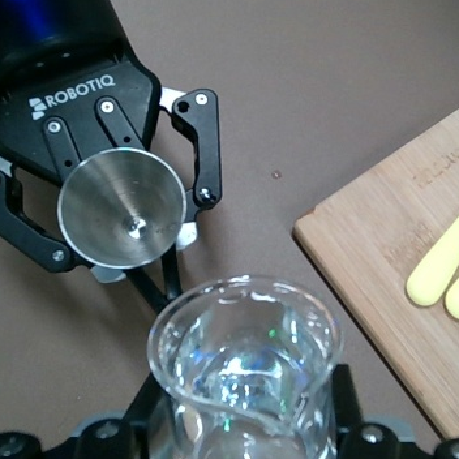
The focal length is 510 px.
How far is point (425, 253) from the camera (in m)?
0.321
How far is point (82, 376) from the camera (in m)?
0.300
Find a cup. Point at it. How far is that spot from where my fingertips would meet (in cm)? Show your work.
Where the fingertips would meet: at (255, 390), depth ≈ 16.4 cm
Cup: at (243, 351), depth ≈ 15.2 cm
Ahead = object depth − fingertip depth = 15.2 − 16.4 = -1.2 cm
Right of the fingertips ≈ -0.3 cm
Down from the fingertips ≈ -1.6 cm
Total distance = √(ahead² + right² + down²) = √((-1.2)² + (-0.3)² + (-1.6)²) = 2.0 cm
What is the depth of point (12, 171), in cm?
21.7
